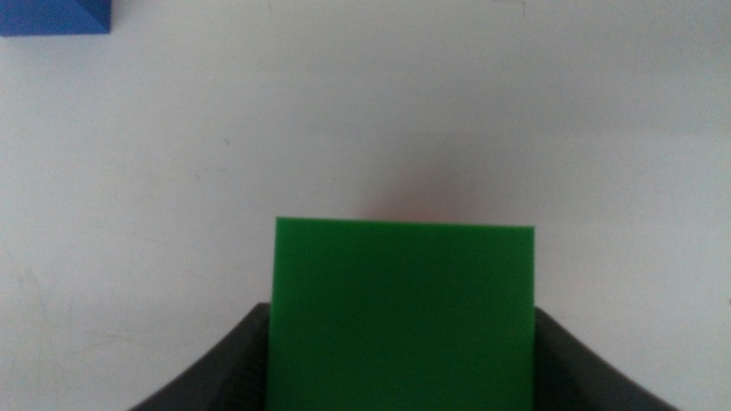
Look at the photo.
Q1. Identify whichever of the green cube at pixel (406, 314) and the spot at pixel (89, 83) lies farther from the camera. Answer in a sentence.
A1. The farther one is the spot at pixel (89, 83).

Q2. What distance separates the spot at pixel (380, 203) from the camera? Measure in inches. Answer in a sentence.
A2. I'd estimate 8.8 inches.

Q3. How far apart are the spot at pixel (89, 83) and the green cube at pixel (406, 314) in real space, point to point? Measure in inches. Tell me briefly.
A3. Estimated: 7.8 inches.

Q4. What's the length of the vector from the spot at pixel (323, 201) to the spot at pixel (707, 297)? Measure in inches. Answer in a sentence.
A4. They're about 6.5 inches apart.

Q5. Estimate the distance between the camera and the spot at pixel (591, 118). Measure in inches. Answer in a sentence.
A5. It's 9.0 inches away.

